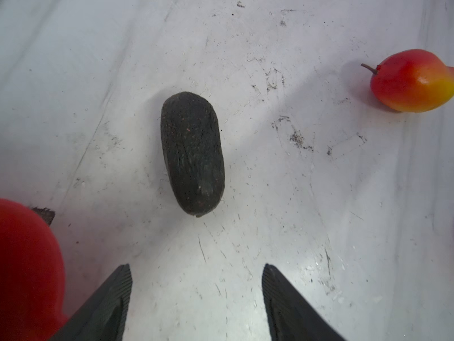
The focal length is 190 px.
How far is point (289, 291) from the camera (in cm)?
7.4
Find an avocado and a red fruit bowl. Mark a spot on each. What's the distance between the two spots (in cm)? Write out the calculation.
Avocado: at (189, 122), depth ≈ 14.4 cm
Red fruit bowl: at (11, 243), depth ≈ 12.0 cm
Difference across the image ≈ 13.4 cm
Depth difference = 14.4 - 12.0 = 2.4 cm
Distance = √(difference across the image² + depth difference²) = √(13.4² + 2.4²) = 13.6 cm
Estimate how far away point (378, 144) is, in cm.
20.8
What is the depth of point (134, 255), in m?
0.161
